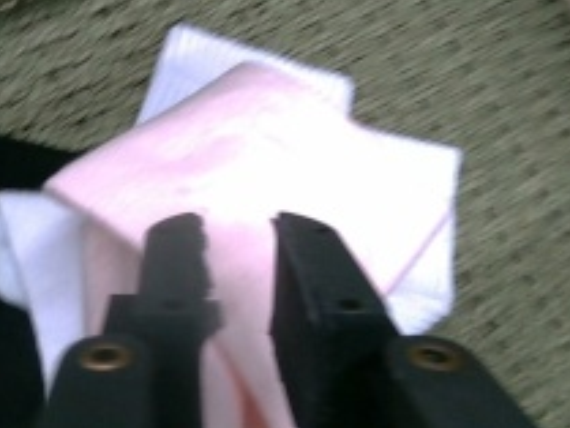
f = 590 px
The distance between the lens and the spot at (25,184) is 0.179 m.
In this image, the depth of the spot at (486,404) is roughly 0.067 m.
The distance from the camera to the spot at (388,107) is 0.244 m.
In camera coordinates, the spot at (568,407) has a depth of 0.237 m.
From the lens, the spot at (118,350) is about 0.070 m away.
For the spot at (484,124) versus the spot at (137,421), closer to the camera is the spot at (137,421).
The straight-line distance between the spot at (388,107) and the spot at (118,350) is 0.193 m.
